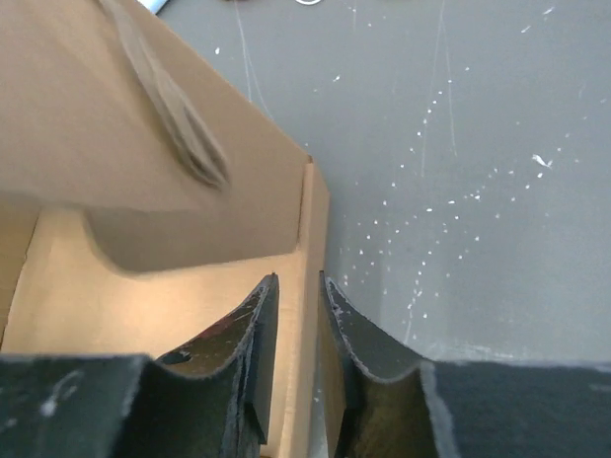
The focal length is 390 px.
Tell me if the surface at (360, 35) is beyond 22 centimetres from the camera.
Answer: yes
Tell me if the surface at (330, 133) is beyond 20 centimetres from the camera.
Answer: yes
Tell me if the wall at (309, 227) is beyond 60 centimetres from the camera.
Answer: no
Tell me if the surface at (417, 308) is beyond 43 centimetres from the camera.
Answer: no
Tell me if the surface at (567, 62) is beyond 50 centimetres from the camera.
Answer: no
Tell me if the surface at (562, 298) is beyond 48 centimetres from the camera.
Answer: no
